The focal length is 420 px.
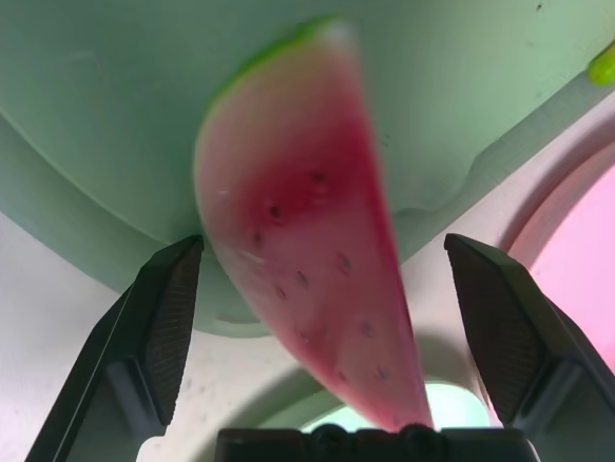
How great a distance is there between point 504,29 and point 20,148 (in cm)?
16.6

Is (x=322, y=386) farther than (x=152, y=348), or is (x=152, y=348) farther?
(x=322, y=386)

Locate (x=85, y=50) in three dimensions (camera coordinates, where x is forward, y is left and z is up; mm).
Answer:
(103, 57, 47)

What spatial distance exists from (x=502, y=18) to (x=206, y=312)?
0.152m

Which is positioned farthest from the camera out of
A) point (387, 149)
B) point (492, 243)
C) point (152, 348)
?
point (492, 243)

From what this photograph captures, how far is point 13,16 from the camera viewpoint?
3.70 inches

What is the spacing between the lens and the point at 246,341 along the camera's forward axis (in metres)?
0.159

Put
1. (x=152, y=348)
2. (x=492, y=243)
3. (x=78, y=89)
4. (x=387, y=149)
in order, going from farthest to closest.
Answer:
1. (x=492, y=243)
2. (x=387, y=149)
3. (x=78, y=89)
4. (x=152, y=348)

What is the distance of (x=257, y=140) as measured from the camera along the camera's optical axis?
12.5cm

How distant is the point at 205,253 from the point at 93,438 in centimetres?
7.5

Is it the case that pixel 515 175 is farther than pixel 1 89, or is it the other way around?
pixel 515 175

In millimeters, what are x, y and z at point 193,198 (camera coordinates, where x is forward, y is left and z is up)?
(131, 36, 10)

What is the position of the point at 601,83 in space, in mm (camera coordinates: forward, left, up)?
(188, -131, 66)

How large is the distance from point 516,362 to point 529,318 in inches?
0.41

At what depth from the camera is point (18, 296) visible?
0.118 metres

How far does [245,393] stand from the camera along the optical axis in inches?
6.62

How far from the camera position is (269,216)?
126 mm

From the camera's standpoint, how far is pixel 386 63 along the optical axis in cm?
14.0

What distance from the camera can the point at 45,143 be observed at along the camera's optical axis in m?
0.107

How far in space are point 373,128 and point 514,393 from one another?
0.308 feet

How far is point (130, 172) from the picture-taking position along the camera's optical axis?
4.73 inches

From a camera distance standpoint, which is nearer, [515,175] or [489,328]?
[489,328]

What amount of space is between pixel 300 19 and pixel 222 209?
0.204ft
